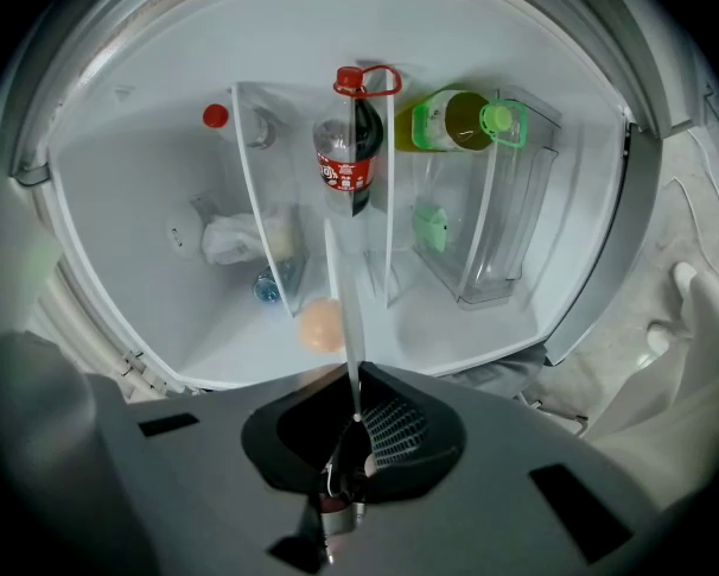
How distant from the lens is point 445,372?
0.272 meters

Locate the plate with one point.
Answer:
[348, 326]

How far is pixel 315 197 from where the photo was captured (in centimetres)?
47.8

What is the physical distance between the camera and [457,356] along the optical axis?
0.917 feet

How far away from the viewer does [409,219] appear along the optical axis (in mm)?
543

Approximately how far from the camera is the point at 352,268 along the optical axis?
0.510m

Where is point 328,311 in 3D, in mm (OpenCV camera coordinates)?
(-22, 17, 126)

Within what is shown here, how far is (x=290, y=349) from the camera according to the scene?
0.306m

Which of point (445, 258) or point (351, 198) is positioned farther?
point (445, 258)

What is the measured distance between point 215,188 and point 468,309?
27.23 inches

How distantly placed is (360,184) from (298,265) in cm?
29.6

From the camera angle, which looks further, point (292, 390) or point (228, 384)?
point (228, 384)

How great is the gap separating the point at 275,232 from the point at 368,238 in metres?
0.299

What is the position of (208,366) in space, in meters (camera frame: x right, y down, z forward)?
(-0.286, 0.152, 0.266)

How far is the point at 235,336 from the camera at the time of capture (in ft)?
1.065

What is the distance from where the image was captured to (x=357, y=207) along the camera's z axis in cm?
38.7

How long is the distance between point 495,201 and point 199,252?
60.1cm

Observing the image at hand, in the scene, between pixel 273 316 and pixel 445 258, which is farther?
pixel 445 258
